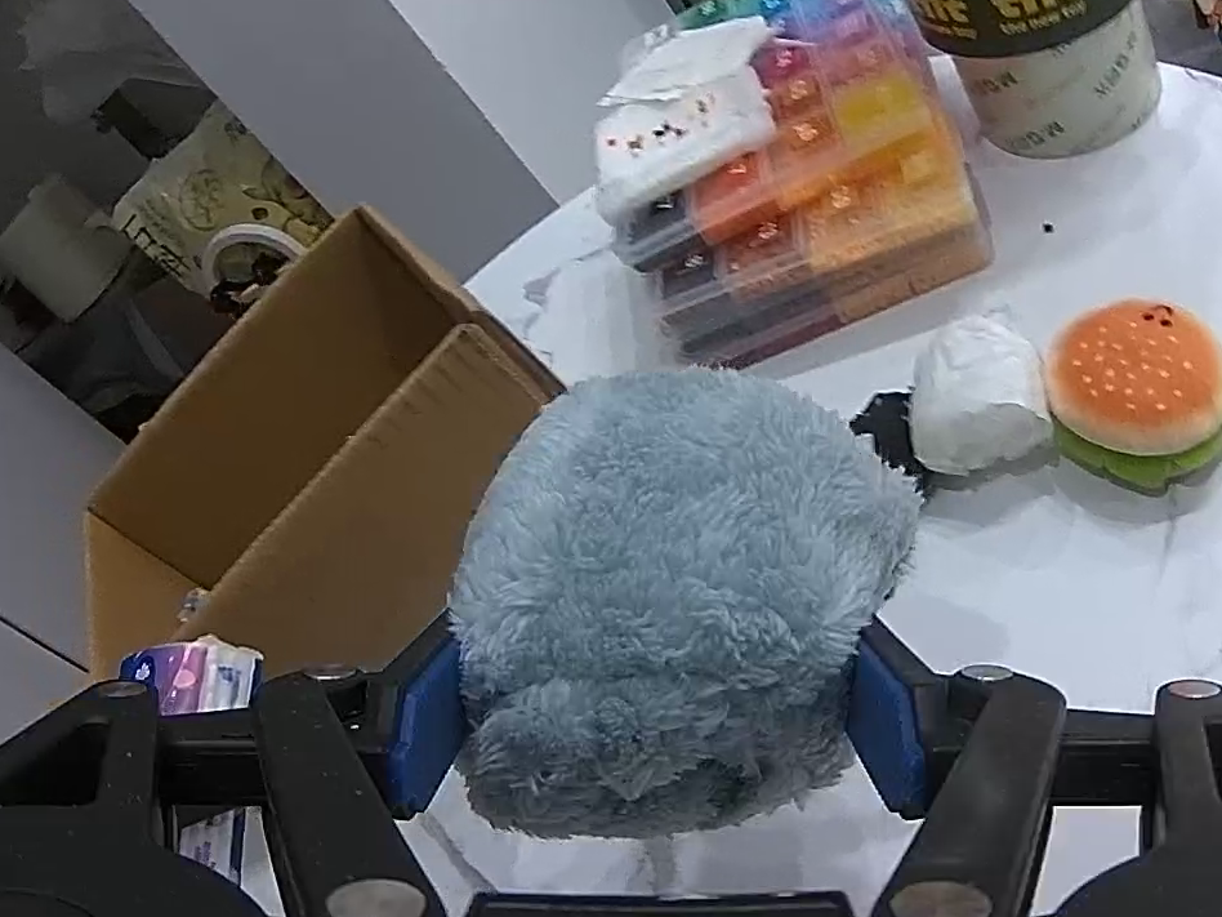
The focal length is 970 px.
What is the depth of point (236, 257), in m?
1.122
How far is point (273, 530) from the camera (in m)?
0.291
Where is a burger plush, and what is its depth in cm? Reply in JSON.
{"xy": [1138, 379], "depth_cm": 24.0}
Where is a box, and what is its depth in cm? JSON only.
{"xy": [264, 461], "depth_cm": 43.6}
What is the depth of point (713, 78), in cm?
38.2
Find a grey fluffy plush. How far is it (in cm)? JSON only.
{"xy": [681, 555], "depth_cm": 12.3}
